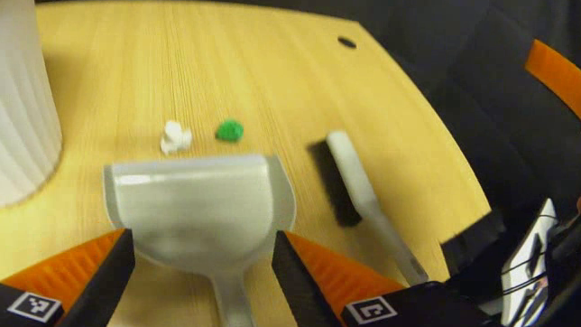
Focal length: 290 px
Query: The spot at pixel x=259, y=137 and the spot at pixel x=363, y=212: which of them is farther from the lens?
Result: The spot at pixel x=259, y=137 is the farther one.
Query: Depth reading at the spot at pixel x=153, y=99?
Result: Depth: 35.8 centimeters.
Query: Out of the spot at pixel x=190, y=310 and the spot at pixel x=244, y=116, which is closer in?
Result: The closer one is the spot at pixel x=190, y=310.
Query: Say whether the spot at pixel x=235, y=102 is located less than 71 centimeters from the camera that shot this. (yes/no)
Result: yes
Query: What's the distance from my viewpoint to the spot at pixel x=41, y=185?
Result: Its depth is about 21.9 centimeters.
